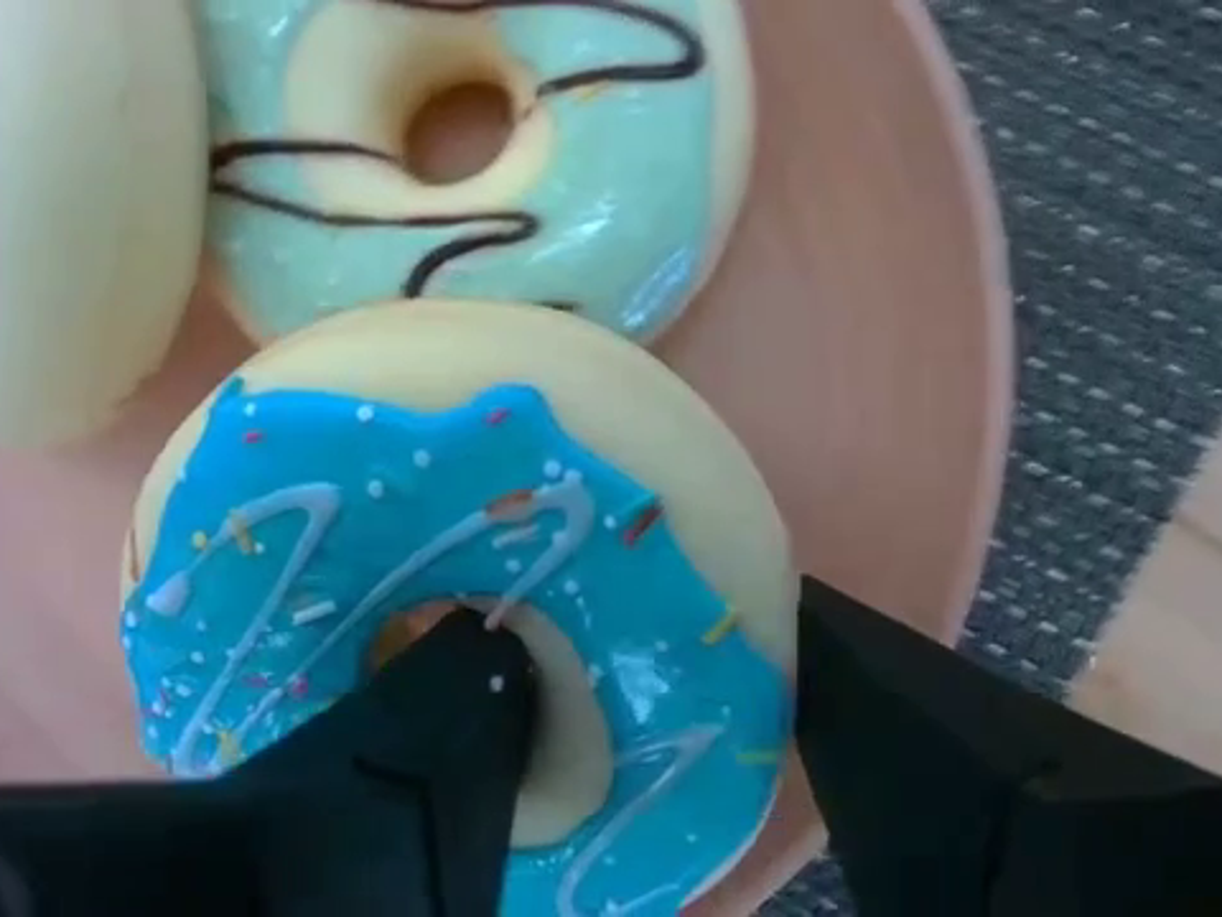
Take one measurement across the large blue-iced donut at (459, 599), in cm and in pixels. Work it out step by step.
Physical size: about 7.2 cm
Edge pixels: (160, 453), (790, 722)
Size in the image = sqrt((790 - 160)^2 + (722 - 453)^2) = 685 px
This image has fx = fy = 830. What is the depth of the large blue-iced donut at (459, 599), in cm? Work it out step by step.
Depth = focal length * physical size / size in the image = 830 * 7.2 / 685 = 8.7 cm
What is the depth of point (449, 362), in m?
0.08
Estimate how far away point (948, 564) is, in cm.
10.8
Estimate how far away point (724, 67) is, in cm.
10.1
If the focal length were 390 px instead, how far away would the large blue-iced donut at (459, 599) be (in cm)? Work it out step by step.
Depth = focal length * physical size / size in the image = 390 * 7.2 / 685 = 4.1 cm
